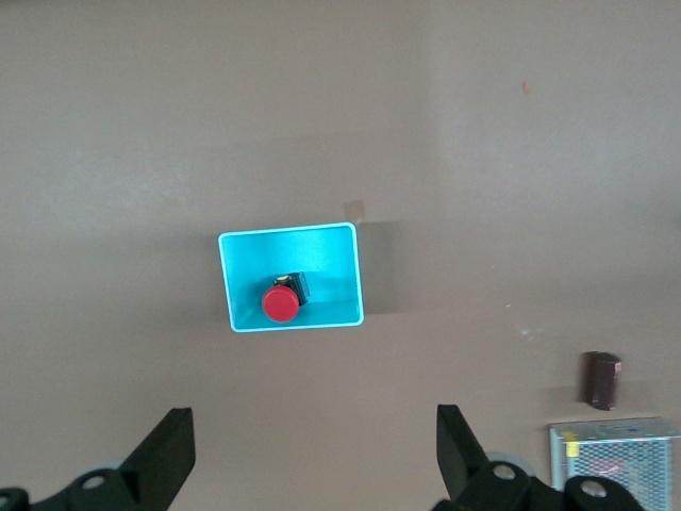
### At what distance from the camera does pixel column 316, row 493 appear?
21.9 inches

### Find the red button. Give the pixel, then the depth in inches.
column 281, row 303, 17.0 inches

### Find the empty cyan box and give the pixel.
No empty cyan box in this image

